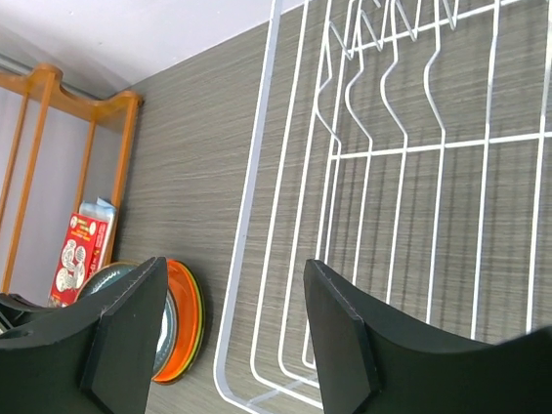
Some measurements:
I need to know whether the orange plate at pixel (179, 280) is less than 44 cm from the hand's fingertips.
Yes.
